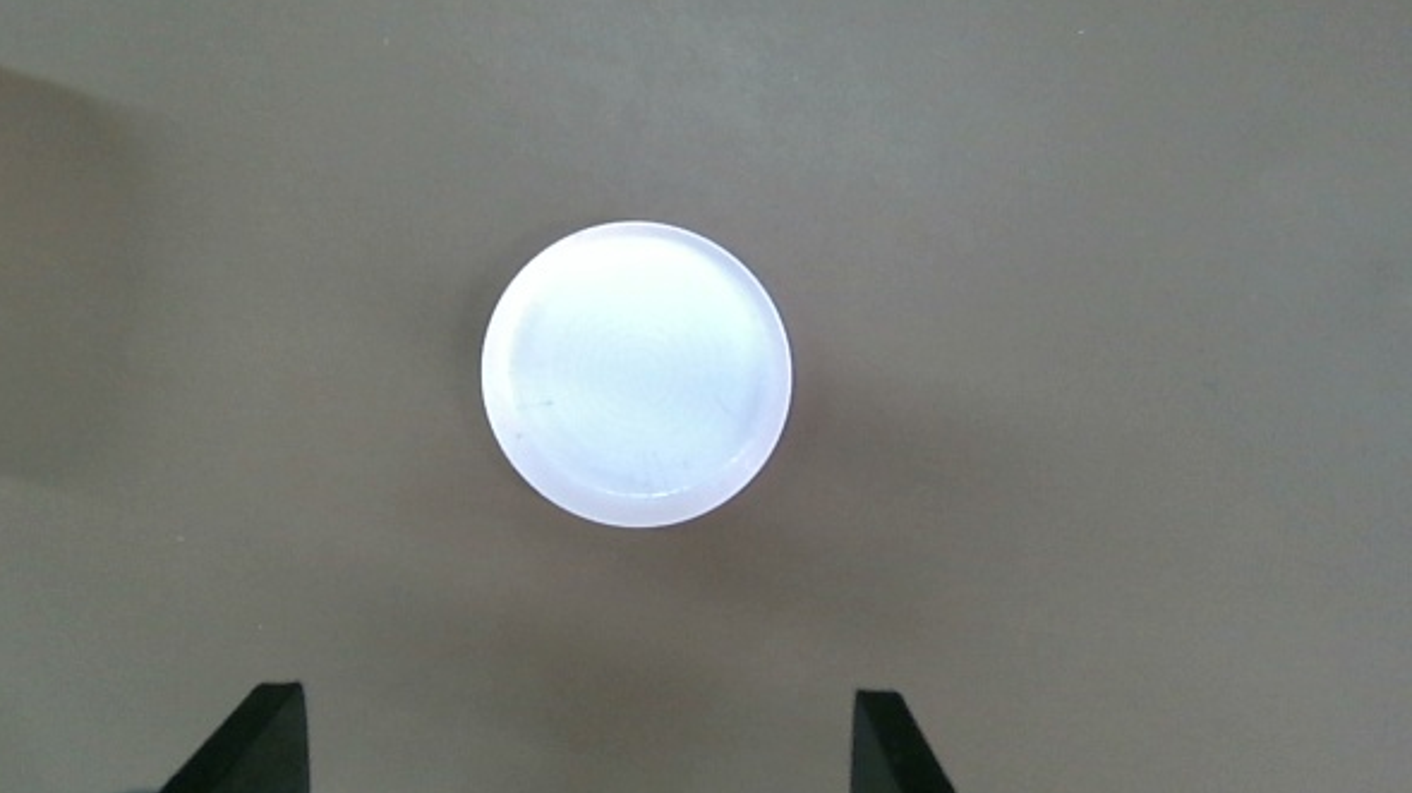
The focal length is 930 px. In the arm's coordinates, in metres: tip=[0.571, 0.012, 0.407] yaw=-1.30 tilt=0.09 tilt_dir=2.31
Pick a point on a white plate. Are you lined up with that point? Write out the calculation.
White plate: at (636, 372)
Where the gripper would land: (679, 370)
Error right in the picture: about -0.026 m
Error up in the picture: about -0.002 m
Picture right, in the arm's axes = (cos(yaw), sin(yaw)) = (cos(-1.30), sin(-1.30)) = (0.267, -0.964)
Picture up, in the arm's axes = (-sin(yaw), cos(yaw)) = (0.964, 0.267)
Move = error right * picture right + error up * picture up = -0.026 * (0.267, -0.964) + (-0.002) * (0.964, 0.267) = (-0.009, 0.025) m
Goal = tip + move = (0.571, 0.012) + (-0.009, 0.025) = (0.562, 0.037) m
Length of the move = sqrt((-0.009)^2 + 0.025^2) = 0.027 m
Lined up (within 0.02 m)? 0.027 >= 0.02, so no
